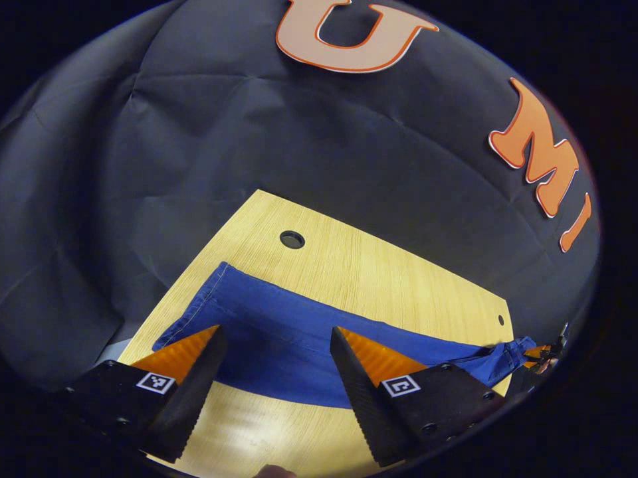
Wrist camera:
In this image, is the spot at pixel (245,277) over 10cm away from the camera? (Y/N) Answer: Y
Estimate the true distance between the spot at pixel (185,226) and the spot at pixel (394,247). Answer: 62.7cm
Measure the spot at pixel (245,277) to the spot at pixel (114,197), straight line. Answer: 46.6cm
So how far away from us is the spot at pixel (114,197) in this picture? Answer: 36.3cm
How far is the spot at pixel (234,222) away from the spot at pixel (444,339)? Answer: 60.1cm
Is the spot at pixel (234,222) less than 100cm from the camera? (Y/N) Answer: Y
